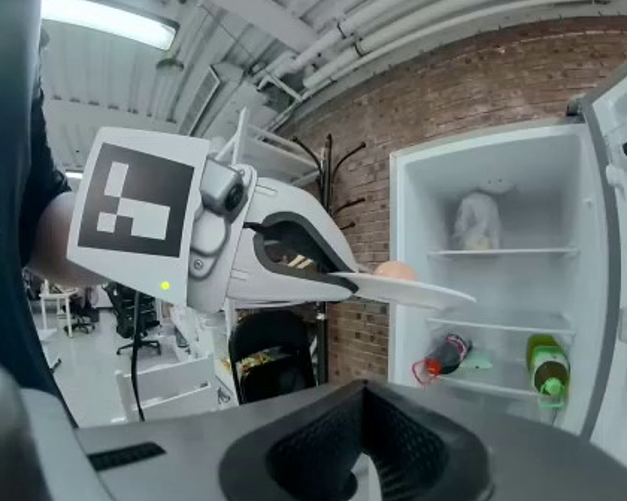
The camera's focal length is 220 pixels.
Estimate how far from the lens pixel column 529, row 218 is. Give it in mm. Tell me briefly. From the lens, pixel column 529, row 218 is about 563 millimetres away.
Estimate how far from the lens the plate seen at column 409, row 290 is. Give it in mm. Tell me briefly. From the lens, the plate seen at column 409, row 290 is about 174 millimetres away.
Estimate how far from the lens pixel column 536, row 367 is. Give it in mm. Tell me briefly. From the lens, pixel column 536, row 367 is about 334 millimetres away.
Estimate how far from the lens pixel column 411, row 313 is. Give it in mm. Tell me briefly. From the lens, pixel column 411, row 313 is about 540 millimetres away.
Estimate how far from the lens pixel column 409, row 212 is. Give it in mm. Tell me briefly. From the lens, pixel column 409, row 212 is about 560 millimetres away.
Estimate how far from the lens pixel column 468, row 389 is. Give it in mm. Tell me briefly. From the lens, pixel column 468, row 389 is about 470 millimetres away.
